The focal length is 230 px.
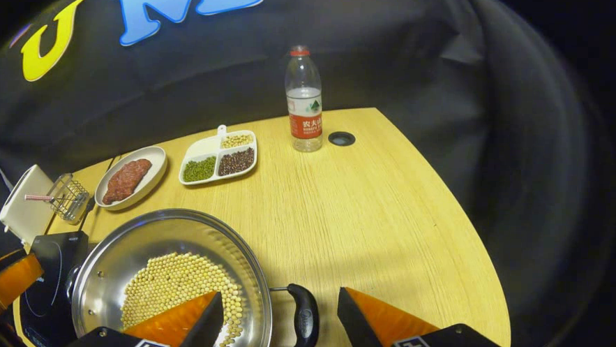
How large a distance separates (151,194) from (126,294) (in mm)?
244

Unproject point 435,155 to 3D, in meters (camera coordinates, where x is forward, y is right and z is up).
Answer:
(0.609, 0.391, 0.075)

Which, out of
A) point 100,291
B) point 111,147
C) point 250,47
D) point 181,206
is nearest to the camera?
point 100,291

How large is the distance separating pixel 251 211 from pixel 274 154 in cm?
15.8

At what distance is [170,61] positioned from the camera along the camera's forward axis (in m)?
0.38

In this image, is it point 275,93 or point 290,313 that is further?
point 275,93

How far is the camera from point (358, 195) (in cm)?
33.8

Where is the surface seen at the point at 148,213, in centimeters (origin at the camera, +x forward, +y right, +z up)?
(23.9, -21.0, -5.5)

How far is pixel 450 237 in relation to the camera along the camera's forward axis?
26.2 centimetres

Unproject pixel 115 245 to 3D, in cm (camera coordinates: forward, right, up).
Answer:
(20.6, -26.0, -10.2)

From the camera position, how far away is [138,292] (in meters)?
0.20

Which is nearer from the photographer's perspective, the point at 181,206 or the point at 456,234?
the point at 456,234

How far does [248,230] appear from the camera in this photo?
0.30 metres

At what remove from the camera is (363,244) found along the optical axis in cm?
26.8

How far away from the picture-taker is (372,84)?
0.52m

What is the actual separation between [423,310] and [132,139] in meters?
0.77

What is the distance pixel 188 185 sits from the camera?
38.7 centimetres

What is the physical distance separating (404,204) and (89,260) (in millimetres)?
469

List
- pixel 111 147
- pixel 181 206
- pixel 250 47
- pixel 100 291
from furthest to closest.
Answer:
pixel 111 147, pixel 250 47, pixel 181 206, pixel 100 291

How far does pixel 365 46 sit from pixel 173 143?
564 mm

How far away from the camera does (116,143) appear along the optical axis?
1.600 feet

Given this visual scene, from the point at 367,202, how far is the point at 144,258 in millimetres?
345

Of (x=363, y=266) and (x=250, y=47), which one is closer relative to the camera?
(x=363, y=266)
